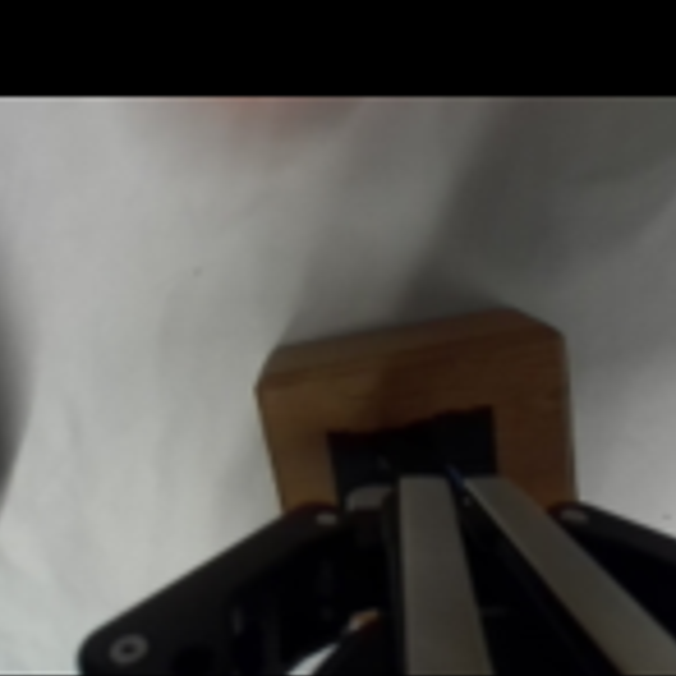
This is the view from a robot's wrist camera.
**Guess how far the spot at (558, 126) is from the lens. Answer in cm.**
17.6 centimetres

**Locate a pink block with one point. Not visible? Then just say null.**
null

